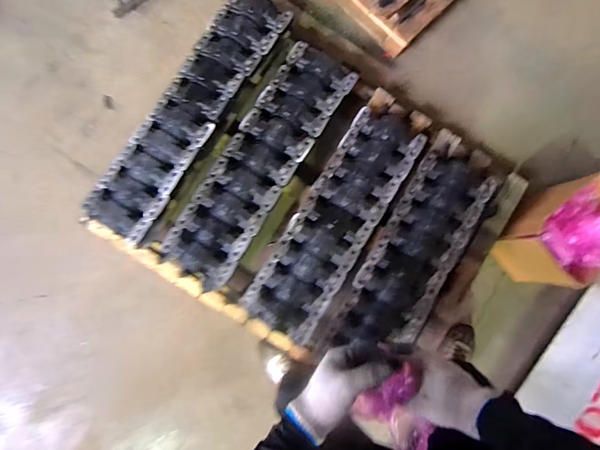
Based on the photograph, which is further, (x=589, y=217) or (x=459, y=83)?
(x=459, y=83)

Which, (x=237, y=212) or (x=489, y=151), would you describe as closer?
(x=237, y=212)

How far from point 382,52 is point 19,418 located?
1.762 meters

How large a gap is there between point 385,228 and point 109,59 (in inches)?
45.10

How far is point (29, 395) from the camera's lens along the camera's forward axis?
1.133 m

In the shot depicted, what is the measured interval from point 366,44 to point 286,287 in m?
0.943

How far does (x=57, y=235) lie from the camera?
1.281 metres

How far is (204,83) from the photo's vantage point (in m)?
1.106

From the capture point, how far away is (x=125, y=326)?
1.236m

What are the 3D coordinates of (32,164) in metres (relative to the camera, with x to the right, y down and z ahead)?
(-0.943, -0.213, 1.224)

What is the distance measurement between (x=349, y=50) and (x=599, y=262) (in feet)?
3.382

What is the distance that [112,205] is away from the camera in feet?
3.327

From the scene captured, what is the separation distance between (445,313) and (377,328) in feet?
0.944

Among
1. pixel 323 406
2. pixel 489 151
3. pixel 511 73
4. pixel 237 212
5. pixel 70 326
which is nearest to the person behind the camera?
pixel 323 406

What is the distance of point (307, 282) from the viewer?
107.0 centimetres

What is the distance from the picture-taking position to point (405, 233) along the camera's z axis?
3.703 ft

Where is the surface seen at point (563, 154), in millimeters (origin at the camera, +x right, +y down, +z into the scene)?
(985, -263, 1403)

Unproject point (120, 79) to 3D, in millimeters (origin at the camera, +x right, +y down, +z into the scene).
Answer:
(-670, -541, 1309)

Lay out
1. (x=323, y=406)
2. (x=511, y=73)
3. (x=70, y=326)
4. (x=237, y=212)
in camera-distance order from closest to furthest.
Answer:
(x=323, y=406), (x=237, y=212), (x=70, y=326), (x=511, y=73)

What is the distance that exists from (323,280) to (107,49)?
1.117m

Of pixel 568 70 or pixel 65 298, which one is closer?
pixel 65 298

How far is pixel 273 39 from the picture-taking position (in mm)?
1089

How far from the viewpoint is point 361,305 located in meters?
1.117
